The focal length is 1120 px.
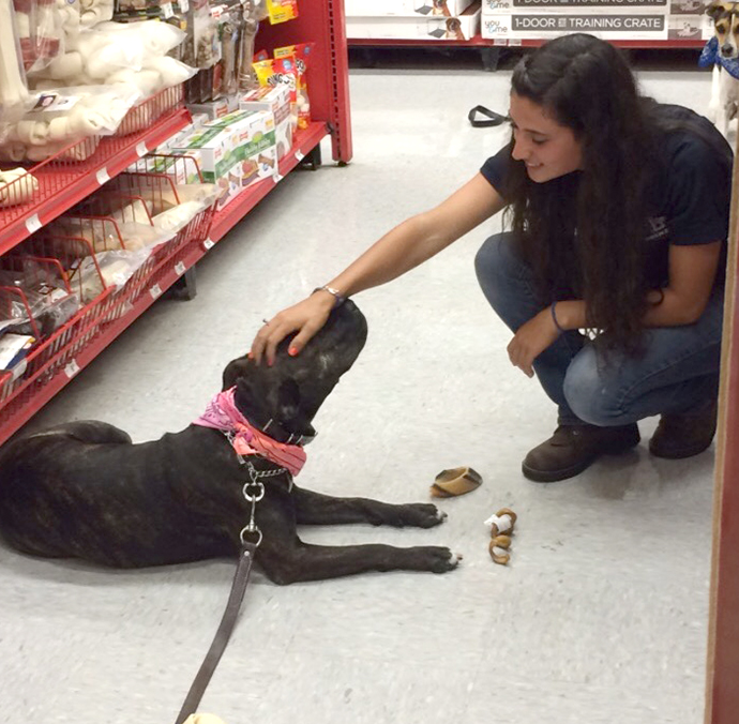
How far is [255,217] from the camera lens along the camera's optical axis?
4.38 metres

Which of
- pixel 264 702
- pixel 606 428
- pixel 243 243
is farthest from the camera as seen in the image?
pixel 243 243

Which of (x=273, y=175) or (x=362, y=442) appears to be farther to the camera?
(x=273, y=175)

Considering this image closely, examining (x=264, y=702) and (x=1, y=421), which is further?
(x=1, y=421)

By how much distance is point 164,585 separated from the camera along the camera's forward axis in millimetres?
2252

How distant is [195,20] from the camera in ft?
12.3

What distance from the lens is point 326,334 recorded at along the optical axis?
6.81ft

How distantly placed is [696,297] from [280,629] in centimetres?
103

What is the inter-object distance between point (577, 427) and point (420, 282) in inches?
49.1

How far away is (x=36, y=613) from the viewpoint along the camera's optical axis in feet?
7.20

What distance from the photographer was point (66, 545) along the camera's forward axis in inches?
89.9

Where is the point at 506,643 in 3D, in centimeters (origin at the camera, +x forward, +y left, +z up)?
(203, -25, -51)

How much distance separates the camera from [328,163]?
499 centimetres

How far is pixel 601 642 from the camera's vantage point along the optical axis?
202cm

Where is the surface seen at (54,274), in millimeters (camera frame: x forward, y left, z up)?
(2961, 835, 231)

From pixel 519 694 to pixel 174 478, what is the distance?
0.75m

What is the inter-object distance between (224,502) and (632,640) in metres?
0.79

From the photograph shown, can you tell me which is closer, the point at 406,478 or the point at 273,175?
the point at 406,478

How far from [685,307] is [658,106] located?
0.40 m

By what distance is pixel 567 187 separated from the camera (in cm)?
225

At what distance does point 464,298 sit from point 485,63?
10.8 ft

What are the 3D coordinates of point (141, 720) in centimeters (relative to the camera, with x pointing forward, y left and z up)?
(189, 38, -61)

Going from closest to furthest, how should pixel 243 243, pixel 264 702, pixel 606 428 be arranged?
pixel 264 702 < pixel 606 428 < pixel 243 243
